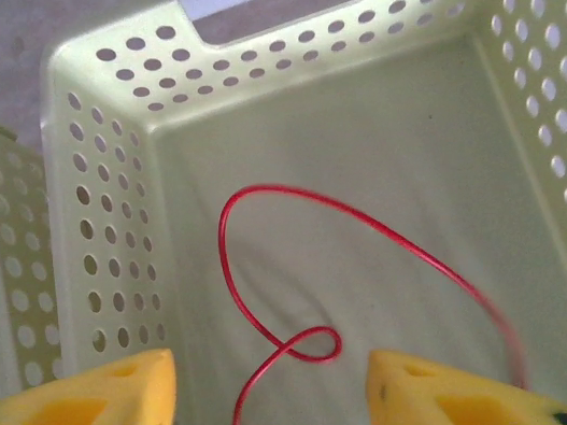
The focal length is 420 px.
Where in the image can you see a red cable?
(289, 350)

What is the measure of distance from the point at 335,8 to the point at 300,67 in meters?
0.04

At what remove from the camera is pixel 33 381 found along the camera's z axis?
0.498 feet

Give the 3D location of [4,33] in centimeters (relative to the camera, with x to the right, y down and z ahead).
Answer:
(-20.0, -12.8, 29.4)

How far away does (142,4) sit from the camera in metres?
0.17

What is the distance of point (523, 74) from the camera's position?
19.3cm

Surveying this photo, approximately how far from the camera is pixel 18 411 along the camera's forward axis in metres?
0.06

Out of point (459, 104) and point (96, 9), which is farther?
point (96, 9)

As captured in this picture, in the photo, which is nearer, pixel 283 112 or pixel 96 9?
pixel 283 112

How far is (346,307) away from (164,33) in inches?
5.99

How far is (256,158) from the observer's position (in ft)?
0.77

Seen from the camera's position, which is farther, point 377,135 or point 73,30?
point 377,135

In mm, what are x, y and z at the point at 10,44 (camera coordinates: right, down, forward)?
(-194, -119, 290)

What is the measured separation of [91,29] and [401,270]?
17.7 cm

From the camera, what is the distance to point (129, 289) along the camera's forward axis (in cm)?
18.7

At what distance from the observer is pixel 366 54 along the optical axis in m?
0.23

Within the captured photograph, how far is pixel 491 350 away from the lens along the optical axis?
7.60 inches

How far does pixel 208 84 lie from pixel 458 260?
0.503 feet
